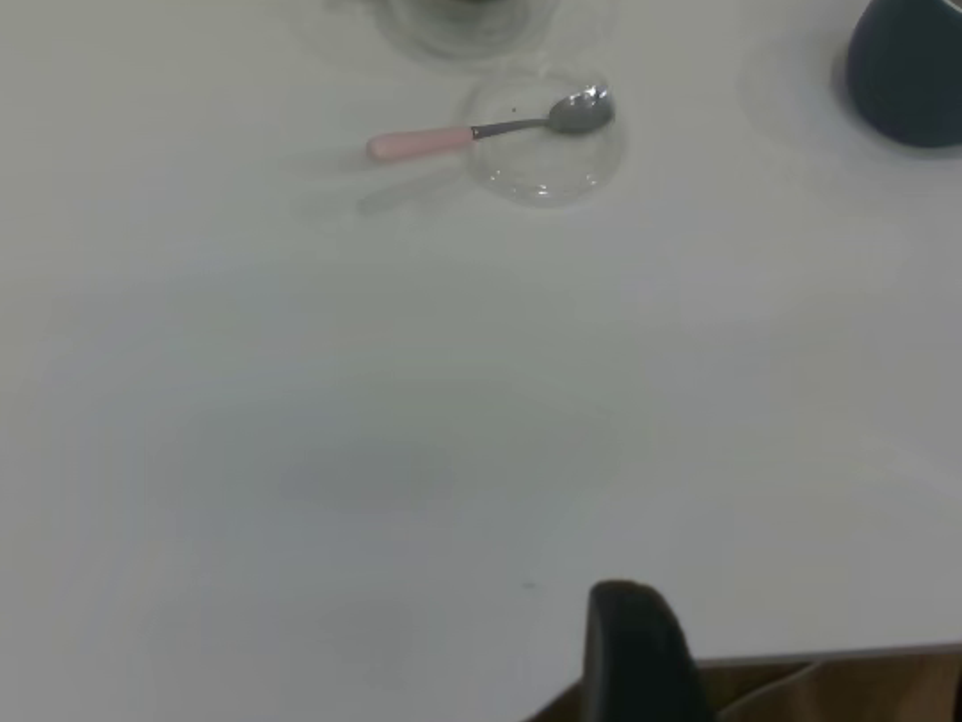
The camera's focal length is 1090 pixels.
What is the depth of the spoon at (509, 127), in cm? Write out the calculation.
Actual span: about 13.2 cm
Opposite edges: (376, 159), (612, 104)
Span in the image = sqrt((612 - 376)^2 + (159 - 104)^2) = 242 px
Distance = focal length * actual span / span in the image = 1090 * 13.2 / 242 = 59.5 cm
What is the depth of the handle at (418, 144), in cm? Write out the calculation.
Actual span: about 5.6 cm
Opposite edges: (367, 150), (471, 138)
Span in the image = sqrt((471 - 367)^2 + (150 - 138)^2) = 105 px
Distance = focal length * actual span / span in the image = 1090 * 5.6 / 105 = 58.1 cm
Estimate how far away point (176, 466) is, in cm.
49.9
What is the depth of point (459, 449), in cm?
50.8
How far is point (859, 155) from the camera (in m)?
0.587
